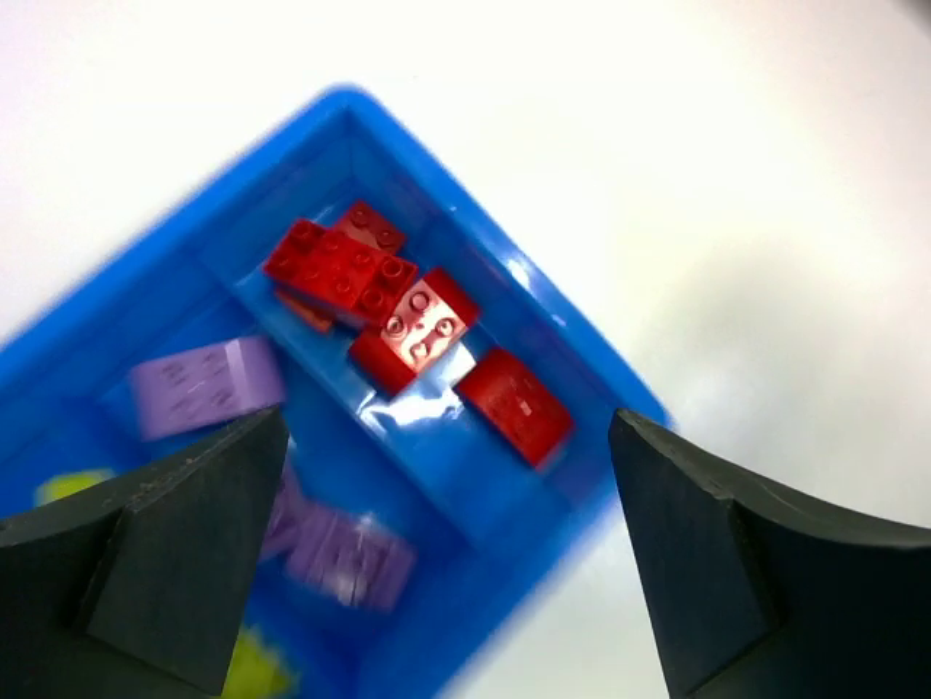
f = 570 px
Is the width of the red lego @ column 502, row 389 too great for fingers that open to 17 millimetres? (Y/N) Y
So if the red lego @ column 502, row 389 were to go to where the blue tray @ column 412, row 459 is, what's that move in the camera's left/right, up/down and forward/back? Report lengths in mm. left by 45 millimetres, down by 35 millimetres and forward by 6 millimetres
